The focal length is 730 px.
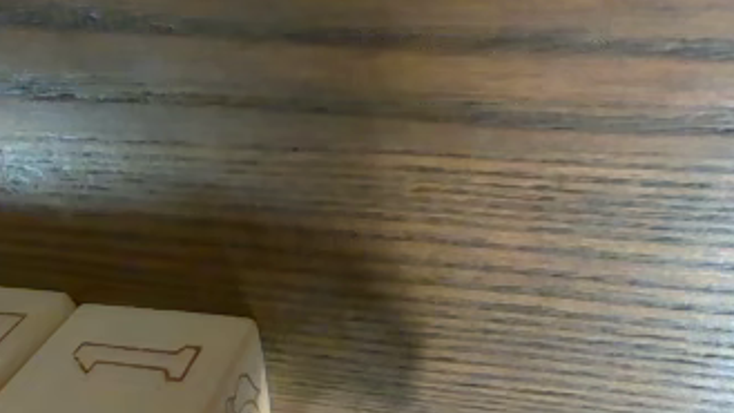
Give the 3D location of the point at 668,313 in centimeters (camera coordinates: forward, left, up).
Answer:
(9.1, -3.7, -1.3)

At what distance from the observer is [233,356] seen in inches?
3.82

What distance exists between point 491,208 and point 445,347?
22mm

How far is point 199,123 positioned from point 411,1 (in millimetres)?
31

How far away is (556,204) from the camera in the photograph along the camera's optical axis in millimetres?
88

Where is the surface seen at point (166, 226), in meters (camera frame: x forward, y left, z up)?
(0.100, 0.028, -0.003)

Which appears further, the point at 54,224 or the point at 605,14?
the point at 54,224

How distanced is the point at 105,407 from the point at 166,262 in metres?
0.023

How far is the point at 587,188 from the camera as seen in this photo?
86 mm

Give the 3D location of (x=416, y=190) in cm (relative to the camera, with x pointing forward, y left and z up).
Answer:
(9.0, -0.6, 0.2)

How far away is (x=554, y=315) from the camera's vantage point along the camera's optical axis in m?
0.094

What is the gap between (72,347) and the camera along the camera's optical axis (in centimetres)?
9.9

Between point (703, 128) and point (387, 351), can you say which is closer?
point (703, 128)

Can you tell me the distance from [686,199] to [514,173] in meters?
0.019

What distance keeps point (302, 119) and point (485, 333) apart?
0.037 metres

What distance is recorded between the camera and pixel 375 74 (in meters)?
0.085

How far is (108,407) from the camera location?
8.9 centimetres

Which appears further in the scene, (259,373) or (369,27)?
(259,373)

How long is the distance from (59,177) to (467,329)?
0.061m

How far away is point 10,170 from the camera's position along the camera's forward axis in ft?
0.332

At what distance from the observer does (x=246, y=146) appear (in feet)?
0.302
